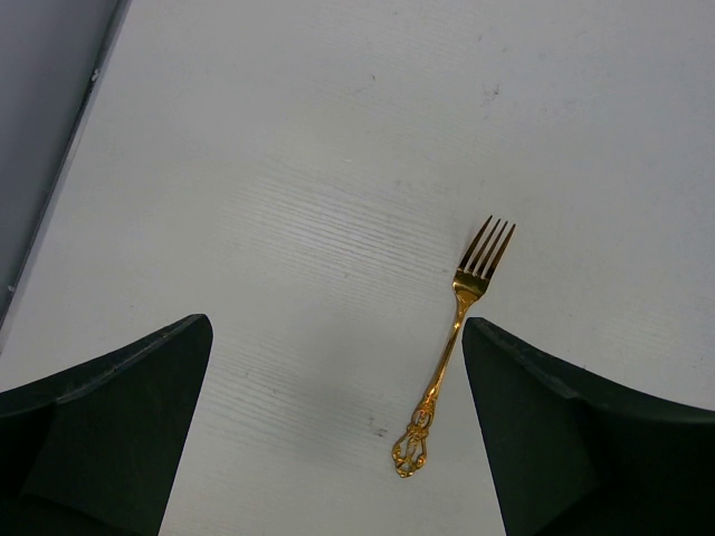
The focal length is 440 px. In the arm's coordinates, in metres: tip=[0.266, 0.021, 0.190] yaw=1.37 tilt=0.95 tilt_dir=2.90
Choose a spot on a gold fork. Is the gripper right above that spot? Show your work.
Gold fork: pixel (445, 357)
Going straight down, the gripper lands at: (332, 314)
Gap right in the image ≈ 0.085 m
Gap up in the image ≈ -0.033 m
Image right, in the arm's axes = (cos(yaw), sin(yaw)) = (cos(1.37), sin(1.37)) = (0.199, 0.980)
Image up, in the arm's axes = (-sin(yaw), cos(yaw)) = (-0.980, 0.199)
Move = gap right × image right + gap up × image up = 0.085 × (0.199, 0.980) + (-0.033) × (-0.980, 0.199) = (0.049, 0.077) m
Goal = tip + move = (0.266, 0.021) + (0.049, 0.077) = (0.315, 0.098) m
Length of the move = √(0.049² + 0.077²) = 0.091 m
Lined up (within 0.02 m)? 0.091 ≥ 0.02, so no
